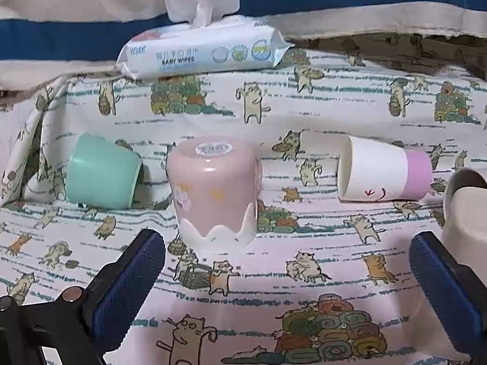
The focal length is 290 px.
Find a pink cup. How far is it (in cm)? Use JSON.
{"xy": [214, 172], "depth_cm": 23.4}
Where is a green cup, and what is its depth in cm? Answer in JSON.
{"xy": [103, 170], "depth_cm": 30.1}
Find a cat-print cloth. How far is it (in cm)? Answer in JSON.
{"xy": [282, 343], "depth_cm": 16.6}
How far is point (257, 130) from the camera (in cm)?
36.2
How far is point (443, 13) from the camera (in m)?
0.326
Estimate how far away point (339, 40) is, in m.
0.504
